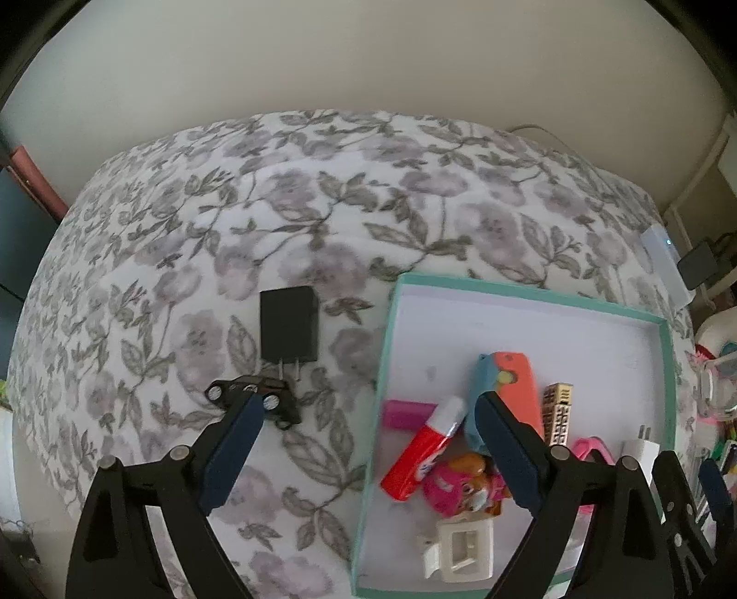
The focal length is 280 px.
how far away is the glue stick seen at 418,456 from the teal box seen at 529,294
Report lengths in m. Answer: 0.144 meters
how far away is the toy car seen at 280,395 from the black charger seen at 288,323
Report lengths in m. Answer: 0.051 meters
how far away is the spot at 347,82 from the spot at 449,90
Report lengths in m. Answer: 0.153 meters
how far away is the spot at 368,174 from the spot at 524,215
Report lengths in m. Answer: 0.170 meters
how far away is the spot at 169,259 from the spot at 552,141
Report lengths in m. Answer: 0.547 meters
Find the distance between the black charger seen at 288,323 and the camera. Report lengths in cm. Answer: 19.5 centimeters
